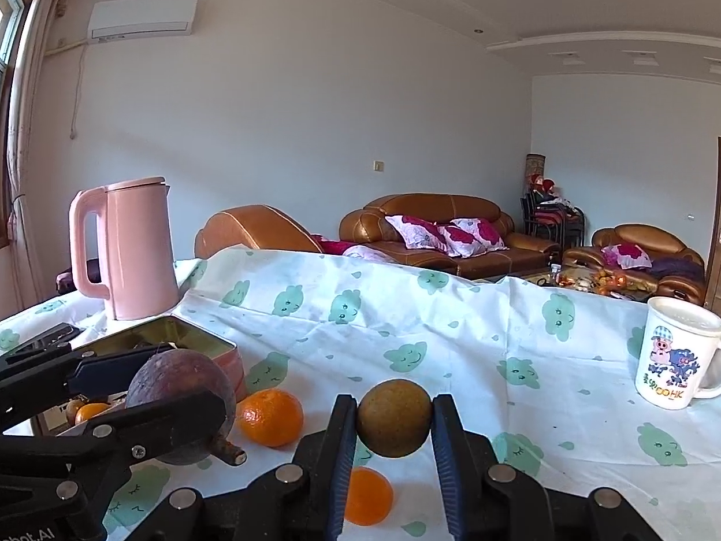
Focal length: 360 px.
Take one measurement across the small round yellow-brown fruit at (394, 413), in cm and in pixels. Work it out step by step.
Actual size ≈ 2.7 cm
Endpoints: (394, 379), (394, 457)
Size in pixels = 457 − 379 = 78 px
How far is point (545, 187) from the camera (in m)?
3.936
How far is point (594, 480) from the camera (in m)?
0.204
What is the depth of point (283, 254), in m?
0.566
